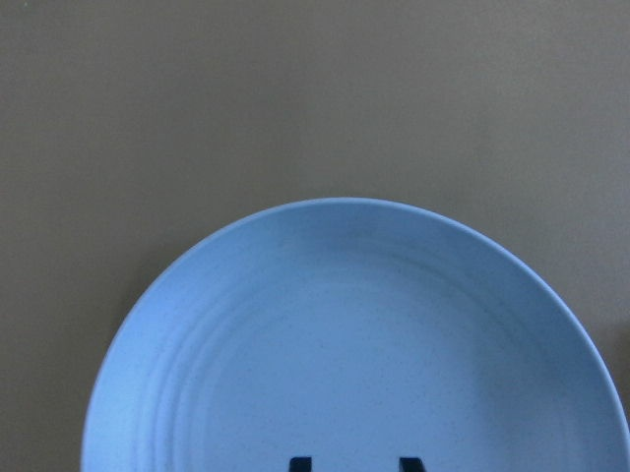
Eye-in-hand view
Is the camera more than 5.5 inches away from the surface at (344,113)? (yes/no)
yes
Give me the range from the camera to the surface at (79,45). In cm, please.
~26.1 centimeters
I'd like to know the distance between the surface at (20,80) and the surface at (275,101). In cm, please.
~15.2 centimeters
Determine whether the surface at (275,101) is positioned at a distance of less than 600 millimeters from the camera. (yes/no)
yes
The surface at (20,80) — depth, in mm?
~262 millimeters
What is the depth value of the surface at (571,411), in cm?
~18.9 centimeters
